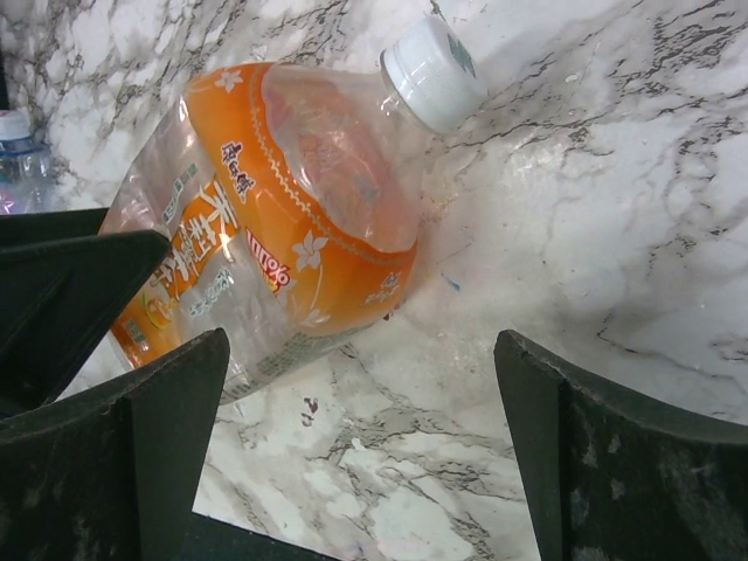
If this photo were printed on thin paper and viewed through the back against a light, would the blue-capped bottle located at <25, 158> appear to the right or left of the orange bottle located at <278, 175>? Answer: Right.
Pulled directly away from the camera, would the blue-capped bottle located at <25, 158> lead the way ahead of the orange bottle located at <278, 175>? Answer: Yes.
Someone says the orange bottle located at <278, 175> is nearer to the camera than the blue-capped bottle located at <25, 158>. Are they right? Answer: Yes.
